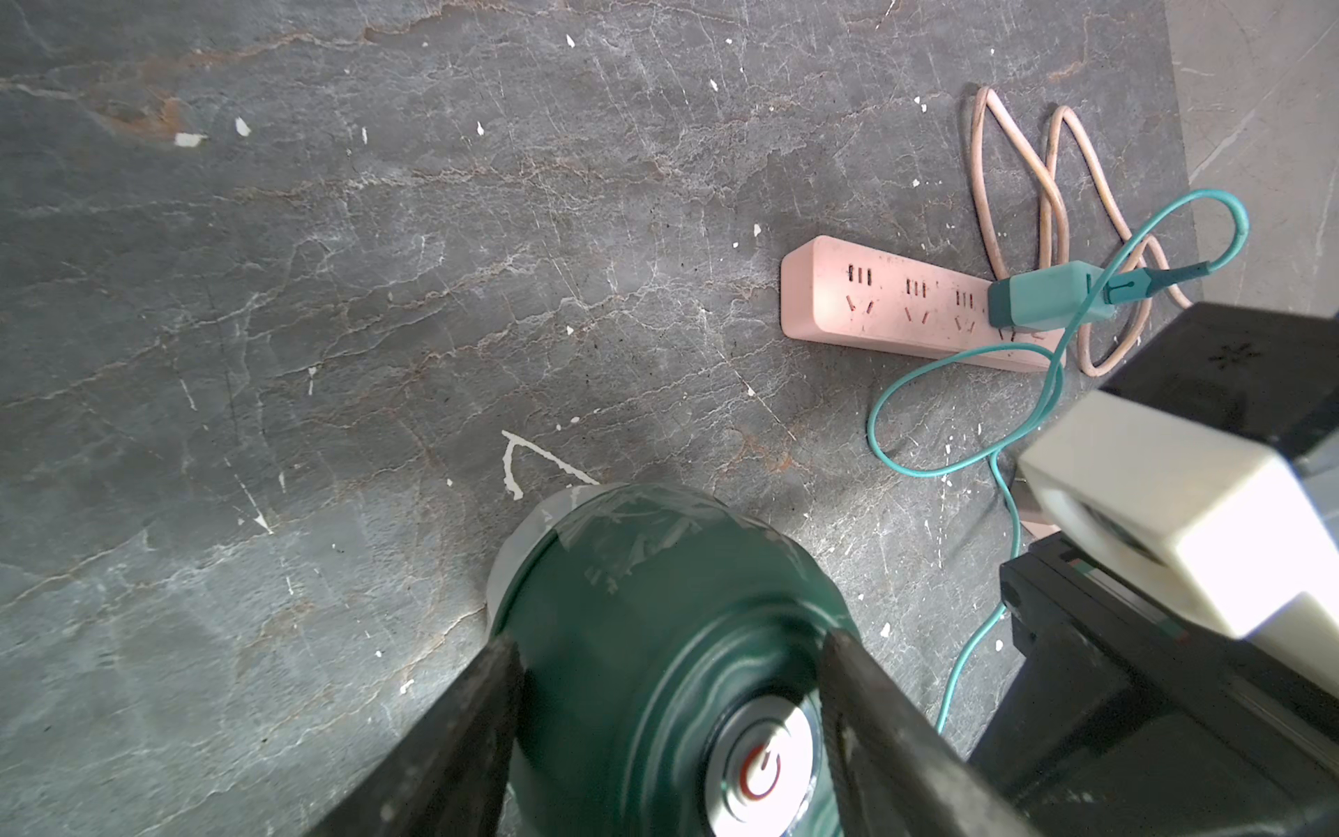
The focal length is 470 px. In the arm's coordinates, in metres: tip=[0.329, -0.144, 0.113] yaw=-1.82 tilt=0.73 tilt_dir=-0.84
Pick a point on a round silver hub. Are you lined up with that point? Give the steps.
Round silver hub: pixel (760, 762)
Where the gripper would land if lowered straight down: (668, 665)
Gap right in the image ≈ 0.011 m
Gap up in the image ≈ -0.013 m
Image right, in the arm's axes = (cos(yaw), sin(yaw)) = (cos(-1.82), sin(-1.82)) = (-0.247, -0.969)
Image up, in the arm's axes = (-sin(yaw), cos(yaw)) = (0.969, -0.247)
Move = gap right × image right + gap up × image up = 0.011 × (-0.247, -0.969) + (-0.013) × (0.969, -0.247) = (-0.015, -0.007) m
Target = tip + move = (0.329, -0.144) + (-0.015, -0.007) = (0.314, -0.151) m
Length of the move = √((-0.015)² + (-0.007)²) = 0.017 m
Lined up (within 0.02 m)? 0.017 < 0.02, so yes
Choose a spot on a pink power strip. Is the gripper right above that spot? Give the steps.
Pink power strip: pixel (867, 298)
Where the gripper would land if lowered straight down: (668, 665)
Gap right in the image ≈ 0.144 m
Gap up in the image ≈ 0.114 m
Image right, in the arm's axes = (cos(yaw), sin(yaw)) = (cos(-1.82), sin(-1.82)) = (-0.247, -0.969)
Image up, in the arm's axes = (-sin(yaw), cos(yaw)) = (0.969, -0.247)
Move = gap right × image right + gap up × image up = 0.144 × (-0.247, -0.969) + 0.114 × (0.969, -0.247) = (0.075, -0.168) m
Target = tip + move = (0.329, -0.144) + (0.075, -0.168) = (0.404, -0.312) m
Length of the move = √(0.075² + (-0.168)²) = 0.184 m
Lined up (within 0.02 m)? 0.184 ≥ 0.02, so no
